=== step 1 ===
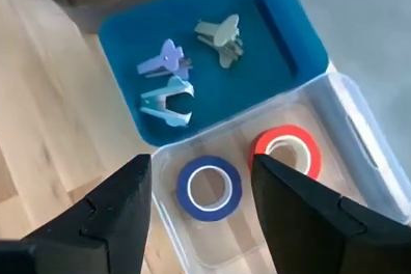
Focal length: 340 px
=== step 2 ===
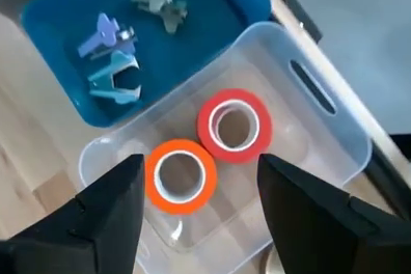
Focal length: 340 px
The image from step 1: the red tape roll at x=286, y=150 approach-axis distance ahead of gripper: 0.186 m
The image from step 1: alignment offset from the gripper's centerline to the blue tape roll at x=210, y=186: right: 0.025 m / down: 0.135 m
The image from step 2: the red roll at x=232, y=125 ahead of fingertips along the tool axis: 0.179 m
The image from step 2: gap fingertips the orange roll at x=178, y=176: 0.200 m
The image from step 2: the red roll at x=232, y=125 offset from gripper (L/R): right: 0.041 m
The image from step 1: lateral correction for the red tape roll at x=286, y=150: right
